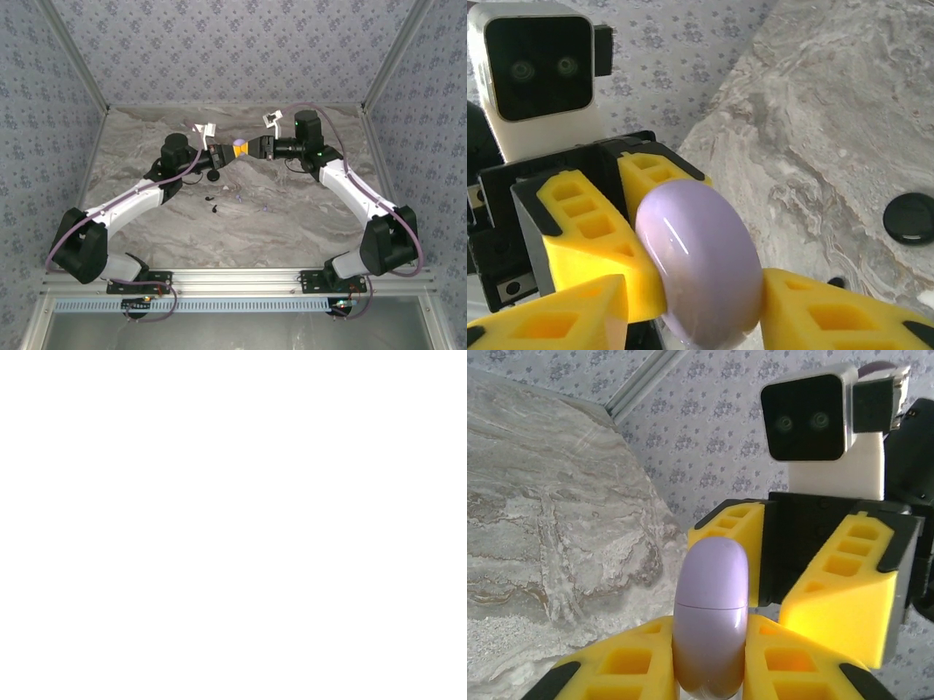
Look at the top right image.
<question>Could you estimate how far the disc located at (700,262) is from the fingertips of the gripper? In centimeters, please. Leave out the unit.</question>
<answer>1.7</answer>
